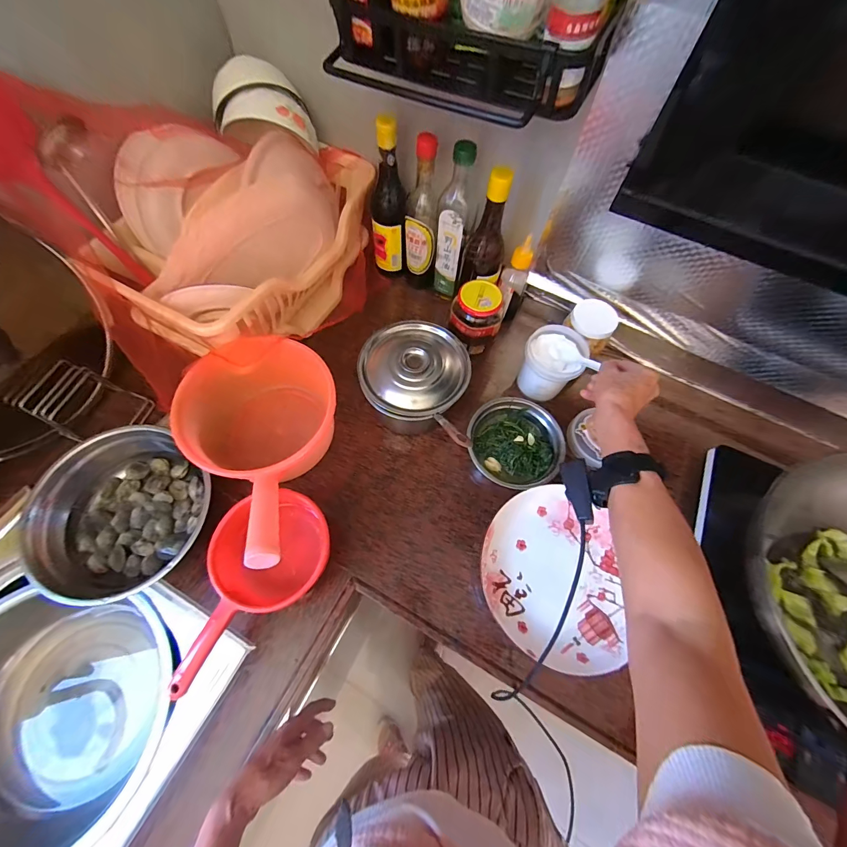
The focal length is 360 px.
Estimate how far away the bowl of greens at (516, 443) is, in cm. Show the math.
Opposite edges: (468, 443), (565, 443)
Physical size ~ 15.3 cm
Apparent size = 565 - 468 = 97 px
Distance from the camera = focal length * physical size / apparent size = 360 * 15.3 / 97 = 56.8 cm
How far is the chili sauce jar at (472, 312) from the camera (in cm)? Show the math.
Opposite edges: (476, 279), (475, 354)
Physical size ~ 12.8 cm
Apparent size = sqrt((476 - 475)**2 + (354 - 279)**2) = 75 px
Distance from the camera = focal length * physical size / apparent size = 360 * 12.8 / 75 = 61.4 cm
